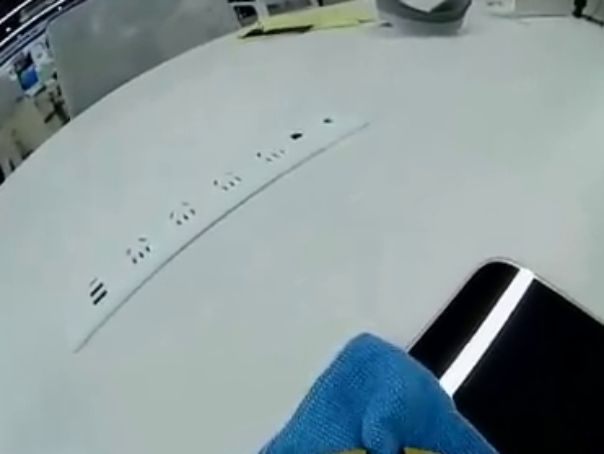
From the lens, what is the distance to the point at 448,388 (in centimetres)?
12.7

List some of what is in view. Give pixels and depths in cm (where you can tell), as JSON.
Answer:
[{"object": "blue cleaning cloth", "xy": [381, 405], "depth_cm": 10.1}, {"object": "dark rectangular mirror", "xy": [577, 397]}, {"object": "white table", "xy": [487, 145], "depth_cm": 25.4}]

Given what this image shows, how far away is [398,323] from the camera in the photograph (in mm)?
160

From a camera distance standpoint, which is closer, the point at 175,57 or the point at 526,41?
the point at 526,41

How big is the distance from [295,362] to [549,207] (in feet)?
0.652

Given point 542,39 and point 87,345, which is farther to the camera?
point 542,39

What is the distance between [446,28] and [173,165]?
19.78 inches

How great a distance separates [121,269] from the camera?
23.4cm

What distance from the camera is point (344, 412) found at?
4.13 inches

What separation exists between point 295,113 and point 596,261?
29.1cm

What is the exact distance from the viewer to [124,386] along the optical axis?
168 mm

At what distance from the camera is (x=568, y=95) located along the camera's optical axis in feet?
1.074

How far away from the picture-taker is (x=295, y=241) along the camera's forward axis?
21.2cm

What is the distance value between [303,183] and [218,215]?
0.065 metres

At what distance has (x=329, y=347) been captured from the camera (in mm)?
160

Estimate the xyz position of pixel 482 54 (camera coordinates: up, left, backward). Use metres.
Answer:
(0.281, -0.251, -0.429)

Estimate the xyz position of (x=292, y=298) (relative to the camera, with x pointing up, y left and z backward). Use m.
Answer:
(-0.038, 0.006, -0.185)

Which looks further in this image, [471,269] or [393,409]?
[471,269]
